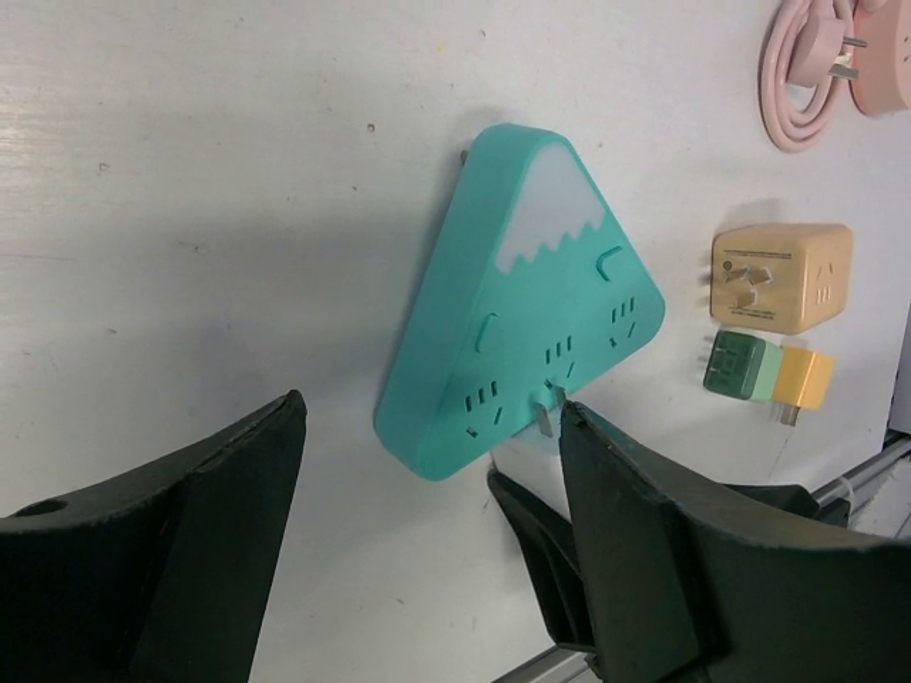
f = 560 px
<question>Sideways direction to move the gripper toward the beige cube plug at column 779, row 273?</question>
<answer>right</answer>
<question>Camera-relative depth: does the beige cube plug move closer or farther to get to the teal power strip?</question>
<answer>closer</answer>
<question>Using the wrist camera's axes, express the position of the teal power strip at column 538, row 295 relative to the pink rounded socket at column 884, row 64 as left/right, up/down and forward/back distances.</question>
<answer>left 26.4 cm, down 17.4 cm, back 16.8 cm</answer>
